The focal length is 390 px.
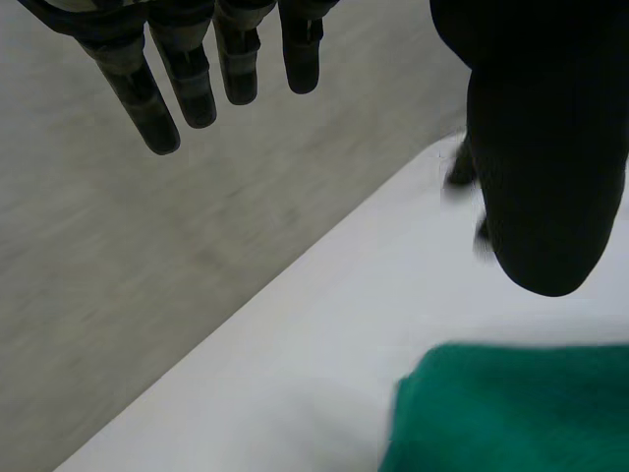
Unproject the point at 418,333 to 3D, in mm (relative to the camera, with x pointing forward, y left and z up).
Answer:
(357, -95, -88)

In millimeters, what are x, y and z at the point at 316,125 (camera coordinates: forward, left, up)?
(750, -3, 222)

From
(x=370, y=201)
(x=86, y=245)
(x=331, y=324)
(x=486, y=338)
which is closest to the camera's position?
(x=486, y=338)

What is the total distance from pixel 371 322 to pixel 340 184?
0.414 meters

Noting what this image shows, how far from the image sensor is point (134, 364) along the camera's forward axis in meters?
0.580

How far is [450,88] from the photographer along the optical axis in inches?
37.52

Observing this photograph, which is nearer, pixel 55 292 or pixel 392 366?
pixel 392 366

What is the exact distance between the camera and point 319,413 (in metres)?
0.336

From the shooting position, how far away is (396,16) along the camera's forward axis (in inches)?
33.78

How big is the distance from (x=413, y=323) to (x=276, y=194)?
404 millimetres

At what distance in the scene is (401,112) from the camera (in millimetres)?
866

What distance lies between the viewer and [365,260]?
0.555m

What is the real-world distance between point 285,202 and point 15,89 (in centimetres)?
42.0

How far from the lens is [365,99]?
0.812m

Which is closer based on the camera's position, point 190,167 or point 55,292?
point 55,292

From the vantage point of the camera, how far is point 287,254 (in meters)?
0.716

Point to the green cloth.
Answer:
(511, 407)

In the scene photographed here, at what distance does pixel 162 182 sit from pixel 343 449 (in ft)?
1.563
